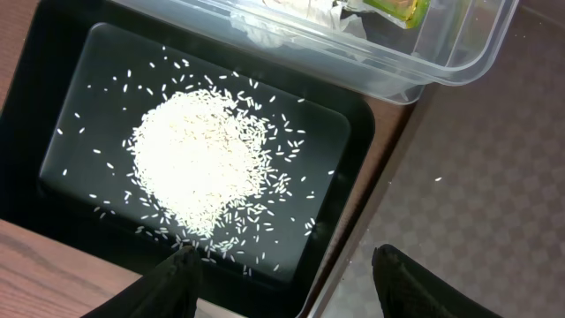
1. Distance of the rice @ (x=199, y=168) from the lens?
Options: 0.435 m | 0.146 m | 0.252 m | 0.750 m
0.252 m
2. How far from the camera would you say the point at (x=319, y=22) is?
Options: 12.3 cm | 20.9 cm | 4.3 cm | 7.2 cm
20.9 cm
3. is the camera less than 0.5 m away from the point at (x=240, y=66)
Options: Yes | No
Yes
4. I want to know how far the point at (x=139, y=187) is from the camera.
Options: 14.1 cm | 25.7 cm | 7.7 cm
25.7 cm
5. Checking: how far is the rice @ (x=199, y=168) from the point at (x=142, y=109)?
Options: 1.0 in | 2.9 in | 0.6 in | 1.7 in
2.9 in
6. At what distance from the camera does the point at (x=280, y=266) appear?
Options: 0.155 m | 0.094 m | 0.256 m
0.256 m
